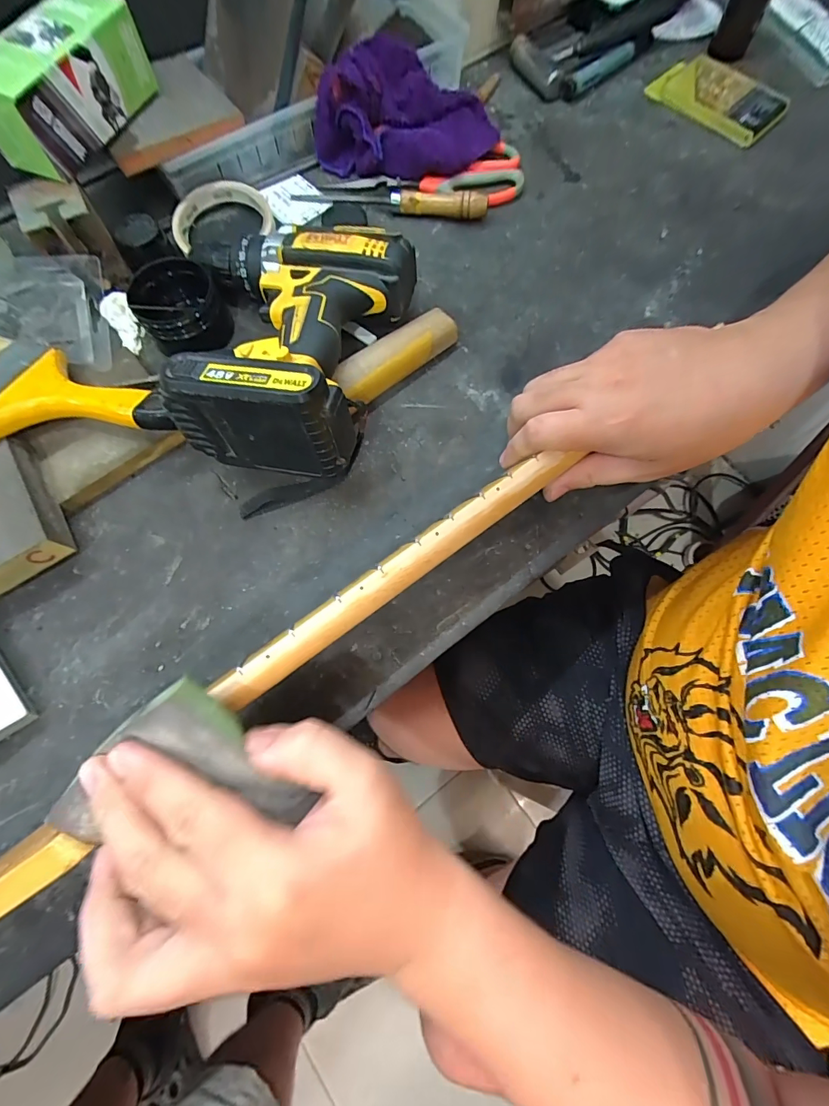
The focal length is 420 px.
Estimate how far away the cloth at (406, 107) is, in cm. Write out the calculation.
Edges: (314, 129), (498, 130)
Physical span: about 17.9 cm
Span in pixels = sqrt((498 - 314)^2 + (130 - 129)^2) = 184 px
Depth = focal length * physical span / span in pixels = 420 * 17.9 / 184 = 40.9 cm
